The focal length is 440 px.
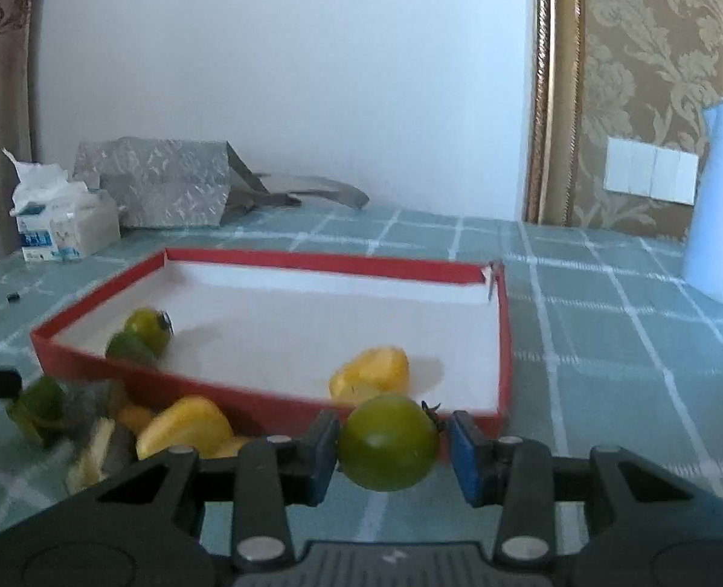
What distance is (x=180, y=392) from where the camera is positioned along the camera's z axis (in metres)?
0.23

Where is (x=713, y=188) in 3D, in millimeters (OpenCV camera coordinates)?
(399, -127, 390)

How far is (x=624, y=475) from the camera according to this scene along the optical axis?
0.07 meters

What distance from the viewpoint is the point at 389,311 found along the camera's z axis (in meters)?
0.36

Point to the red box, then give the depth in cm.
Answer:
(285, 403), 21.1 cm

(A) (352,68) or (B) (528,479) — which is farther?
(A) (352,68)

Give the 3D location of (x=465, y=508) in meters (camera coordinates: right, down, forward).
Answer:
(0.047, 0.098, 0.185)

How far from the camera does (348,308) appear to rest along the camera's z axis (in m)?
0.37

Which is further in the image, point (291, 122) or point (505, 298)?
point (291, 122)

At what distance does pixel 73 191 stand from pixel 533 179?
2.243ft

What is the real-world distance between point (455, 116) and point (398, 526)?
0.74 m

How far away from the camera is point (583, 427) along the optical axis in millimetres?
230

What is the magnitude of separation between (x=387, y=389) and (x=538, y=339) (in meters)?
0.14

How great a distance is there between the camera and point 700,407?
0.763 ft

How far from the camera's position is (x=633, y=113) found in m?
0.60

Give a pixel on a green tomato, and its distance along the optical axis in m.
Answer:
(388, 449), 0.128 m

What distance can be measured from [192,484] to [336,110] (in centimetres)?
82.7

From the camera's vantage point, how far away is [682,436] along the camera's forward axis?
0.21 m

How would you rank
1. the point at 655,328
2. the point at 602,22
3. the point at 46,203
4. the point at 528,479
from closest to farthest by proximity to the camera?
the point at 528,479, the point at 655,328, the point at 46,203, the point at 602,22
